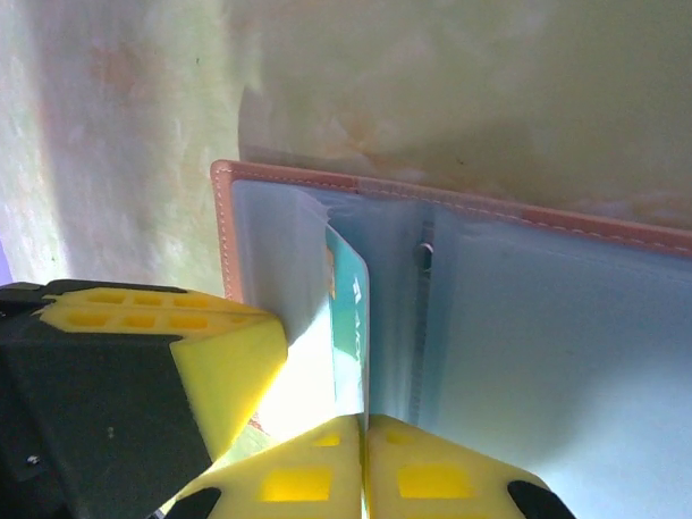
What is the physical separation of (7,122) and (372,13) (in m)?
0.339

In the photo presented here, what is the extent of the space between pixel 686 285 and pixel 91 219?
0.280 metres

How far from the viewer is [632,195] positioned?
7.3 cm

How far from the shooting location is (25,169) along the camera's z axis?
0.326 m

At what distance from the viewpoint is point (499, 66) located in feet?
0.271

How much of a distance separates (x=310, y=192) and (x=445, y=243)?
1.75 inches

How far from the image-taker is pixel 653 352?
0.249 ft

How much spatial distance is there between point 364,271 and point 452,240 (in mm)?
21

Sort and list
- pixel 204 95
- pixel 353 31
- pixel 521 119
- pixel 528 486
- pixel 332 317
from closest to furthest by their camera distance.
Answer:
pixel 528 486, pixel 521 119, pixel 353 31, pixel 332 317, pixel 204 95

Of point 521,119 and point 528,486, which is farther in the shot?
point 521,119

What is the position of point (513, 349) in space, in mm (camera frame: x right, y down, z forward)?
(36, 19, 94)

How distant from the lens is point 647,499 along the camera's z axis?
8.3 cm

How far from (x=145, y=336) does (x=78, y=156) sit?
0.608 ft

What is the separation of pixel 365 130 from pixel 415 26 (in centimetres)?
2.5

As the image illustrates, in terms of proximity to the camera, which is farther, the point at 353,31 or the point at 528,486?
the point at 353,31

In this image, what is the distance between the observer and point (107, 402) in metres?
0.101

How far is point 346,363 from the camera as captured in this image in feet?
0.410

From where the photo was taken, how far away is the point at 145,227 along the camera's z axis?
0.688 ft

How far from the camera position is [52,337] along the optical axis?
0.321 feet

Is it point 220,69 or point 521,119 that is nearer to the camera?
point 521,119

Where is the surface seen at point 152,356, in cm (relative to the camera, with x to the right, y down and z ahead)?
(-4.5, 2.3, 10.3)

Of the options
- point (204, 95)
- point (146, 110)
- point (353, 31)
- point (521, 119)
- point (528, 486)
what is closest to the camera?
point (528, 486)

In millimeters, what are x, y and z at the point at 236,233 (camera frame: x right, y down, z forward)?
(-38, -9, 154)
